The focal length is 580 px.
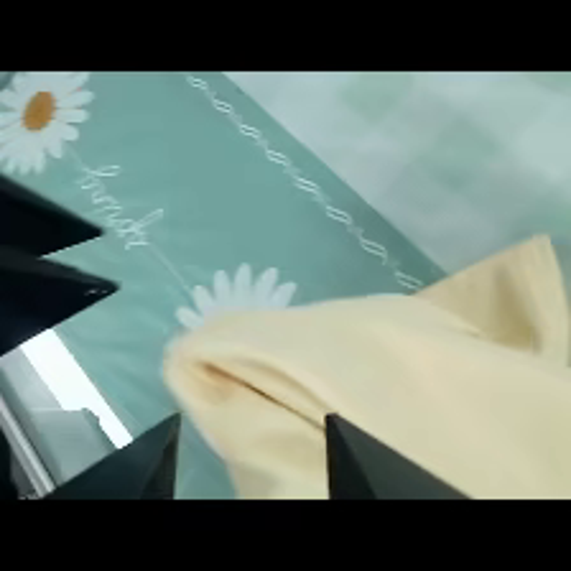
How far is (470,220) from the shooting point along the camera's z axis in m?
0.35

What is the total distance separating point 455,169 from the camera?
36.3 centimetres

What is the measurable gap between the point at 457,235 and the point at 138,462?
274mm

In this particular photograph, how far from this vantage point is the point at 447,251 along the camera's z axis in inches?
14.14

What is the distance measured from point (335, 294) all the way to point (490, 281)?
9.9 cm

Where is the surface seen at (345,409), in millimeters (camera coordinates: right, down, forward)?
(51, 49, 308)

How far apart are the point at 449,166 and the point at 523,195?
0.155 ft

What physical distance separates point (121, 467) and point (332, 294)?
265 millimetres

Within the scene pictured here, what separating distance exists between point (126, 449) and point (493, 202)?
283 millimetres

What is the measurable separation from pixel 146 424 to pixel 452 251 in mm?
250

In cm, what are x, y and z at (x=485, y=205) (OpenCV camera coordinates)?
(14.3, -6.7, 35.2)

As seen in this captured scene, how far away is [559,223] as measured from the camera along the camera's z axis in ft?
1.09

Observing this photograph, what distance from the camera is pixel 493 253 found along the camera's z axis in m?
0.35

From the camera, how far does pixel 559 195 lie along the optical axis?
33.4 cm

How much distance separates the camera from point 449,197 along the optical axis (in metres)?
0.36

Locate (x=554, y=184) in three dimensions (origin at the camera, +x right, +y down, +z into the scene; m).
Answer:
(0.175, -0.076, 0.336)

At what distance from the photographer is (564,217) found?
0.33m

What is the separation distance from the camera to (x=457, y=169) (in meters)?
0.36
